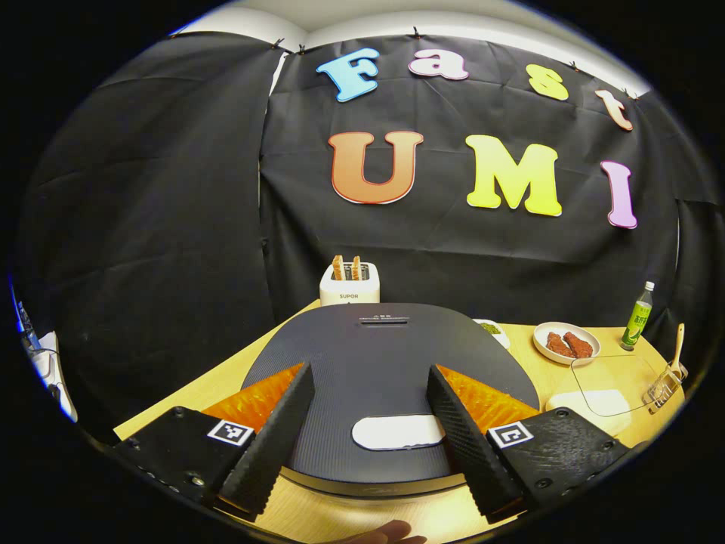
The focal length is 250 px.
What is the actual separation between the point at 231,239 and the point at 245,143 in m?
0.403

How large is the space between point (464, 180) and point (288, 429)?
787 millimetres

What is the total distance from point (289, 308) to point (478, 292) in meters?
0.696

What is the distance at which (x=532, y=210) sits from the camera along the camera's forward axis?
61.1cm

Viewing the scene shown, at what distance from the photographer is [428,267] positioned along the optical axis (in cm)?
74.0

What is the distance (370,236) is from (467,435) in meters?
0.711

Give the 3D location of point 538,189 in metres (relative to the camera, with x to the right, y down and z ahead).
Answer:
(0.566, -0.315, 0.586)

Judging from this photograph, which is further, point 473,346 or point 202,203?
point 202,203

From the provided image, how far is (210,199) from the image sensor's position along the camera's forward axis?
2.113 ft

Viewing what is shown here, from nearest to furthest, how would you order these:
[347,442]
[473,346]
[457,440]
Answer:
[457,440]
[347,442]
[473,346]

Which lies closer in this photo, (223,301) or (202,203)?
(202,203)

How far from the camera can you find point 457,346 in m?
0.193

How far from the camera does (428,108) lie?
0.608 meters

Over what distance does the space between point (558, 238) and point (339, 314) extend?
30.36 inches

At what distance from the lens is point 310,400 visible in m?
0.131

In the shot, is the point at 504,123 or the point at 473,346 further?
the point at 504,123

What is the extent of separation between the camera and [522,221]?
0.633 meters

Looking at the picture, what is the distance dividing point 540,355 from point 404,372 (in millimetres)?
466

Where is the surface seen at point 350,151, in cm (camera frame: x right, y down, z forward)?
(-4.9, -45.3, 70.5)

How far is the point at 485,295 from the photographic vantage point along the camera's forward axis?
71.8cm

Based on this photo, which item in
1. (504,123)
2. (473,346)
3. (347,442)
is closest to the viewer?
(347,442)

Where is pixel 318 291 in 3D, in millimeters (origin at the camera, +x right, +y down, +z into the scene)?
(-159, 78, 850)

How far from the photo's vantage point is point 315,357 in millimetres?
186
